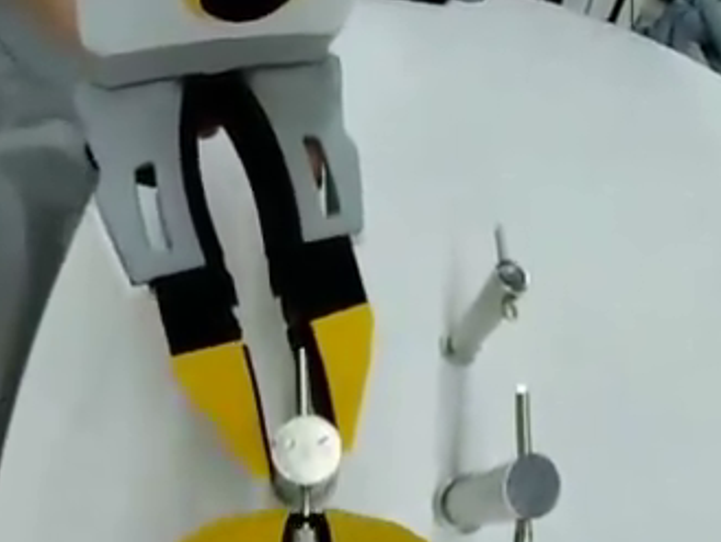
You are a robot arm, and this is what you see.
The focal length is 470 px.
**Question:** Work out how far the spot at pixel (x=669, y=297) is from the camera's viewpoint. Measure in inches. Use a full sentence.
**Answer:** The range from the camera to the spot at pixel (x=669, y=297) is 9.6 in.

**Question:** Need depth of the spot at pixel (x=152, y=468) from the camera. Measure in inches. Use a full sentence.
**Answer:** The z-distance from the camera to the spot at pixel (x=152, y=468) is 6.3 in.

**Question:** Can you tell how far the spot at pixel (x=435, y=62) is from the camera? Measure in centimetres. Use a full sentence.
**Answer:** Along the camera's viewing axis, the spot at pixel (x=435, y=62) is 33.7 cm out.

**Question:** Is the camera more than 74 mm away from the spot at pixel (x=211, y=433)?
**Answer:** Yes.

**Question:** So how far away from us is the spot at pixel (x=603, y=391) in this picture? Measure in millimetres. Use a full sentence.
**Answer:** Seen from the camera, the spot at pixel (x=603, y=391) lies at a depth of 204 mm.

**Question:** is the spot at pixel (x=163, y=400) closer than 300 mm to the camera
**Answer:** Yes.

